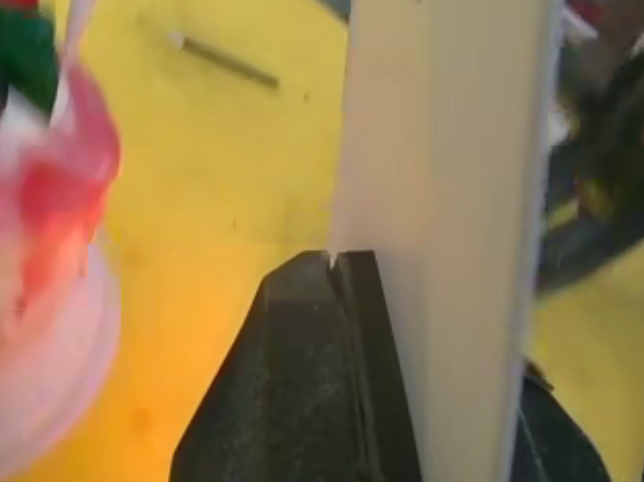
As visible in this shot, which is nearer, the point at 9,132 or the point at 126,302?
the point at 9,132

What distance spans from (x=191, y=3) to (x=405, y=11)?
0.311 meters

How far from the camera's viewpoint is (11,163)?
6.09 inches

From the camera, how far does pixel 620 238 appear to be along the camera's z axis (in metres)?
0.207

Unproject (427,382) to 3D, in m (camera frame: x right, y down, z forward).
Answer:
(0.008, 0.011, 0.063)

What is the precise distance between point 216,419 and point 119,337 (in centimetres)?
16.8

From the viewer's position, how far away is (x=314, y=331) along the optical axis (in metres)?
0.071

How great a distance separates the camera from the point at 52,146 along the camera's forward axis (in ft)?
0.538

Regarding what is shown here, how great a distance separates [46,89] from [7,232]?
0.030 metres

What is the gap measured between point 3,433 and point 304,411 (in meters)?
0.137

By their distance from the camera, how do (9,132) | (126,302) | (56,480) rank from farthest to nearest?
(126,302) → (56,480) → (9,132)

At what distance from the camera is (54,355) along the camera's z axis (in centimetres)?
19.8

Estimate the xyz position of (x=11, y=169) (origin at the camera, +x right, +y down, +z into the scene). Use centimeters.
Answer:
(-6.1, -1.4, 15.4)

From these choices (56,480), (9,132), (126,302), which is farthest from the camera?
(126,302)

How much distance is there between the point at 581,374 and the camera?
33.1cm

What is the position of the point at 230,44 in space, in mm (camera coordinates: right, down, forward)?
(-42, -90, 364)

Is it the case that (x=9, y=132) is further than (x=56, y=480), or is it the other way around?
(x=56, y=480)

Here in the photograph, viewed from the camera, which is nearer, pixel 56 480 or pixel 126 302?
pixel 56 480

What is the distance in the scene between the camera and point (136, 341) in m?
0.229

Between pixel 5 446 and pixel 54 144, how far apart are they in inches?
2.69

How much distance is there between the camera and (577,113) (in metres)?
0.221

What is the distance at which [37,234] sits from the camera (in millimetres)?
157

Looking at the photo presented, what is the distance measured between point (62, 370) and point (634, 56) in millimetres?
170
